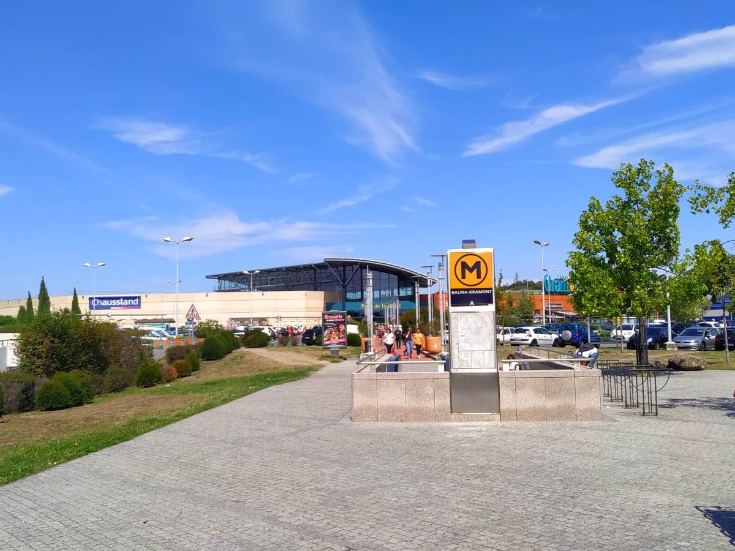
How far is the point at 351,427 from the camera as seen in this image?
38.0ft

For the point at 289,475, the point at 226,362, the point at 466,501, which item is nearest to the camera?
the point at 466,501

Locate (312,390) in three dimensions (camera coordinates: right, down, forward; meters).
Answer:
(-1.53, 3.22, 18.39)

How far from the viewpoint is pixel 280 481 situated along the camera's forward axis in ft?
25.8

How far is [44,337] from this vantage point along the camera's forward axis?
24.2 m

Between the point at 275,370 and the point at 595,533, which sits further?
the point at 275,370

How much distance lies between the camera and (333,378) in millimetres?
22719

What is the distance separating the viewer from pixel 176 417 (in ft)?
44.7

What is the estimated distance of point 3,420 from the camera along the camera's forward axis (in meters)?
17.1

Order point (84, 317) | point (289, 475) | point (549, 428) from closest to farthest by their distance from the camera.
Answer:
point (289, 475) → point (549, 428) → point (84, 317)

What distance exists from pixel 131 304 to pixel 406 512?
225 feet

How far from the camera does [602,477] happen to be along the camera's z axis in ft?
25.2

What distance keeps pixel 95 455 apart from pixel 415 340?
21803 millimetres

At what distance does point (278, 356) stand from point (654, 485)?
28600 mm

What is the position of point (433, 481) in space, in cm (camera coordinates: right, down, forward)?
(76, 239, 767)

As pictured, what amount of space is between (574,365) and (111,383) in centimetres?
1852

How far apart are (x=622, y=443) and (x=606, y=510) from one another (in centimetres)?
360

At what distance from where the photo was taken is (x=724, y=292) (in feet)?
80.5

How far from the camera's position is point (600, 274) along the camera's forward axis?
21.2 meters

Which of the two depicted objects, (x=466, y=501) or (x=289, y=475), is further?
(x=289, y=475)

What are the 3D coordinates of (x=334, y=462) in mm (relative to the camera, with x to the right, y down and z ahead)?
(-447, 2504, 8836)

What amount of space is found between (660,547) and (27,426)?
14.6 m

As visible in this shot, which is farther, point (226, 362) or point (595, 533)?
point (226, 362)
